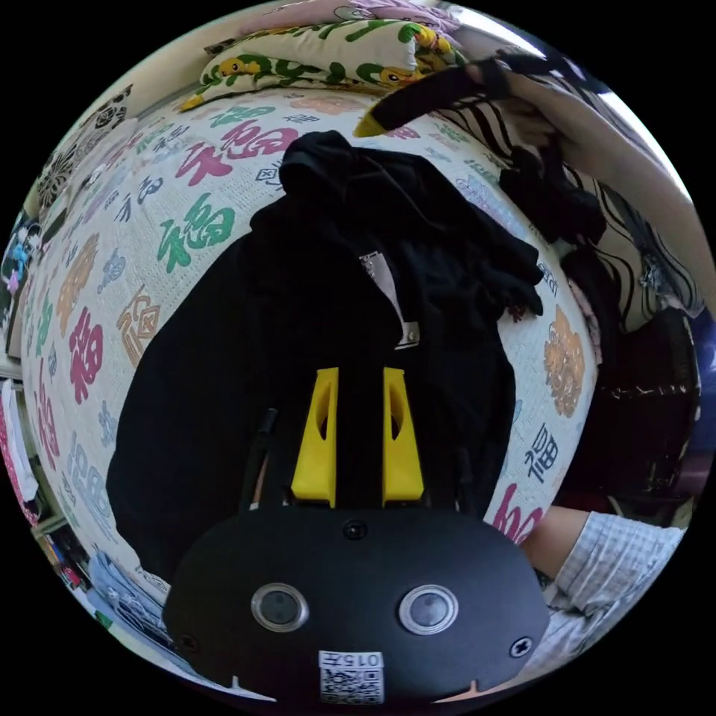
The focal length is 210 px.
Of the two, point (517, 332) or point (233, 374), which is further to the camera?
point (517, 332)

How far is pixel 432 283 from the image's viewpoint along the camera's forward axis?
20.5 cm

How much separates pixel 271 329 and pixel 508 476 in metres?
0.336

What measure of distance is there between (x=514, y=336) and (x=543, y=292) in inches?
5.94

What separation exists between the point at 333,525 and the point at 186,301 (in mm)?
231

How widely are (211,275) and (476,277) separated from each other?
296 millimetres

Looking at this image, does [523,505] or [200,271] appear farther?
[523,505]

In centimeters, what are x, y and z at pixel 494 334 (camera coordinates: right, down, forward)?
(16.0, -3.9, 22.1)

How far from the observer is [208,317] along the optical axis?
0.168 metres

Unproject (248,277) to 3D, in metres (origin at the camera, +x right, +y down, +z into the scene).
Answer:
(-0.110, -0.087, 0.177)

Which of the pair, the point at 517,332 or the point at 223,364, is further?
the point at 517,332

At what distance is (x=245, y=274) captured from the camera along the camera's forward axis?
0.176 m

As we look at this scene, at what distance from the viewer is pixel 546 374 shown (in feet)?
0.819

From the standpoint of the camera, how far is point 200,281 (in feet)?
0.545

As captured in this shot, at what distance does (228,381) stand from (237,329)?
1.91 inches

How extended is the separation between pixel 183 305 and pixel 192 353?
2.03 inches

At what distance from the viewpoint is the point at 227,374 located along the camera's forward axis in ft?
0.551

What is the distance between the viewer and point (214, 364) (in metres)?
0.166

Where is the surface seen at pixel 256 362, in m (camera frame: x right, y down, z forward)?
(-0.093, -0.004, 0.174)

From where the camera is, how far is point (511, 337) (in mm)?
237

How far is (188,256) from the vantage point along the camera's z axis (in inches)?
6.47
